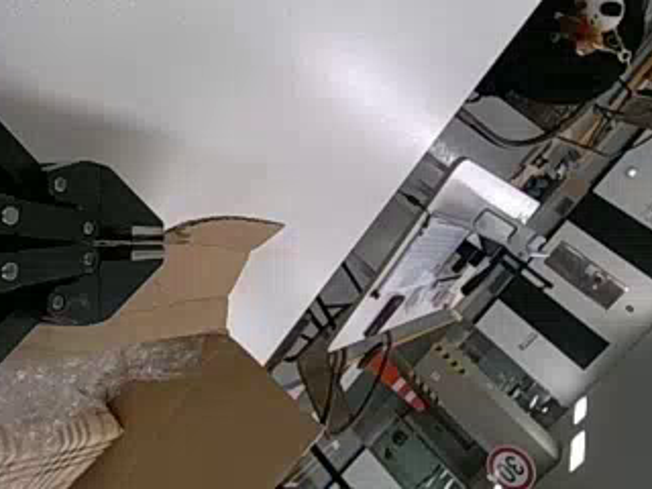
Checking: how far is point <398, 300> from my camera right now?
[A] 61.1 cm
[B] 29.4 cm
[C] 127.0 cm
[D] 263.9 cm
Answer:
C
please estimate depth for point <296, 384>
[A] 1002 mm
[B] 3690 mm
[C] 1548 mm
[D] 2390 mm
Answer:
B
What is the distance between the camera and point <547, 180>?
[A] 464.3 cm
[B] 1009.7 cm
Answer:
A
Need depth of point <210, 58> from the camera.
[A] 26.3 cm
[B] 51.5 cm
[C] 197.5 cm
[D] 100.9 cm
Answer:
A
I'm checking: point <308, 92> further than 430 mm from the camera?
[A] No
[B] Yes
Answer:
A
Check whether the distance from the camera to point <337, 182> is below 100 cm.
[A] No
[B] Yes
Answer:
B
